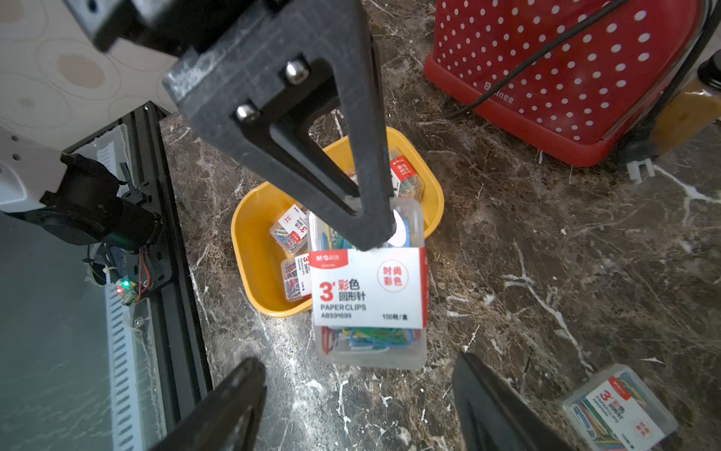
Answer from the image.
### Say whether the point at [184, 333] sits closer to the lens than the red white-dotted toaster at [566, 77] does. (Y/N)
N

### What distance separates the point at [92, 53] from the camera? Measure in mm. A rough figure will do. Digits only.
453

### depth from camera for the point at [102, 319]
Measure in mm. A rough figure will do. Digits only.
373

### Please report the distance between the lens and the point at [511, 129]. Measure in mm. A rough figure will do. Digits only.
347

### Which lies at the greater depth: the point at [390, 238] or the point at [545, 93]?
point at [545, 93]

